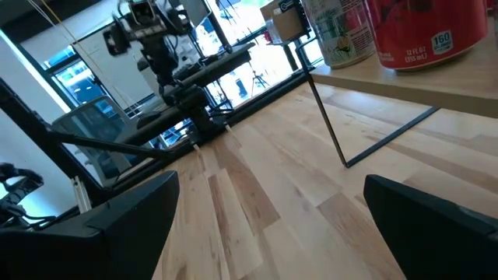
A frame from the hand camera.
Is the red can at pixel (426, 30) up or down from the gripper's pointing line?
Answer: up
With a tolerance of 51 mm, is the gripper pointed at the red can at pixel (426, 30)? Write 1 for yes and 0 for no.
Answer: 0
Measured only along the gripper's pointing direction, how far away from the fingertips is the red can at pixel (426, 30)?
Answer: 8.1 cm
